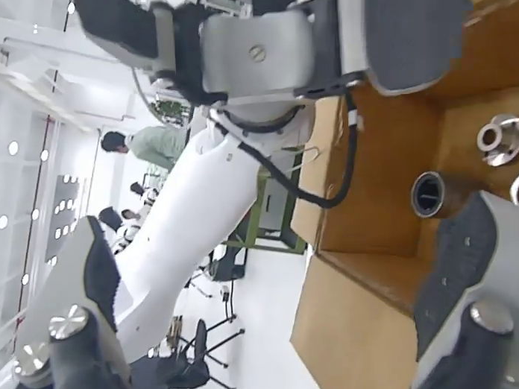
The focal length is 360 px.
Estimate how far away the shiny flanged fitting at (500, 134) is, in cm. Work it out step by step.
Physical size ≈ 5.2 cm
Edge pixels: (492, 118), (513, 160)
Size in pixels = sqrt((513 - 492)^2 + (160 - 118)^2) = 47 px
Depth = focal length * physical size / size in pixels = 360 * 5.2 / 47 = 39.8 cm
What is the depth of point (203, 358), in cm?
316.4
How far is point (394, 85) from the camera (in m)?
0.151
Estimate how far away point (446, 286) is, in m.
0.086
